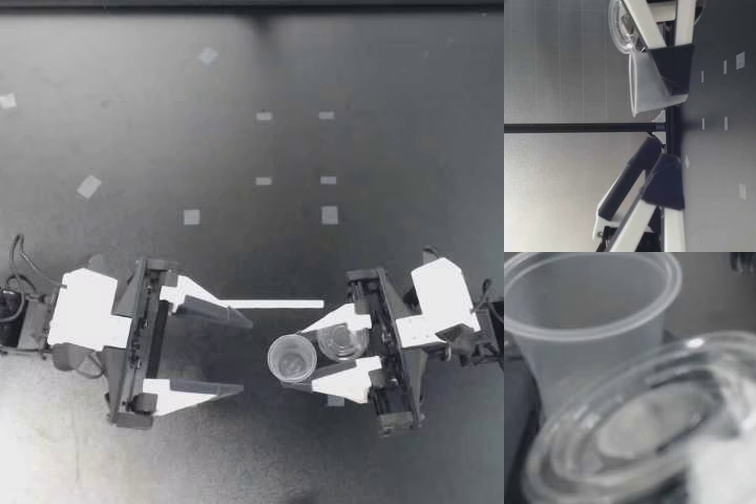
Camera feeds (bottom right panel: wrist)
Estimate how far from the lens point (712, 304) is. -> approx. 426 millimeters
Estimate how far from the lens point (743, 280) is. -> approx. 442 millimeters
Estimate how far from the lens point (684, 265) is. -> approx. 471 millimeters
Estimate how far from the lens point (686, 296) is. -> approx. 439 millimeters
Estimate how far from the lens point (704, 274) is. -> approx. 457 millimeters
